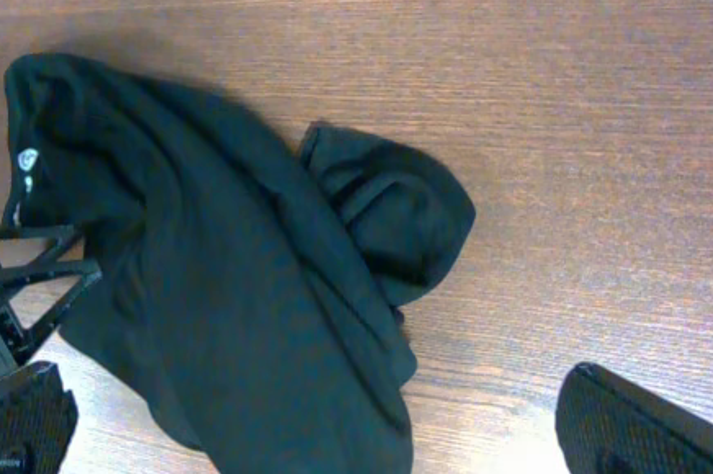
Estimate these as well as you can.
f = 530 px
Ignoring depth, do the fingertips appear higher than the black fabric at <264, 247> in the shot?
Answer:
No.
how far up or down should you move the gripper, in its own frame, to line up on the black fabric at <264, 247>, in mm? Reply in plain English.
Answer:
Move 109 millimeters down.
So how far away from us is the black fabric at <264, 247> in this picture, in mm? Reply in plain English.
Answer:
Depth: 361 millimeters.
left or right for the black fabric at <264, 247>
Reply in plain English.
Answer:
I'm going with left.
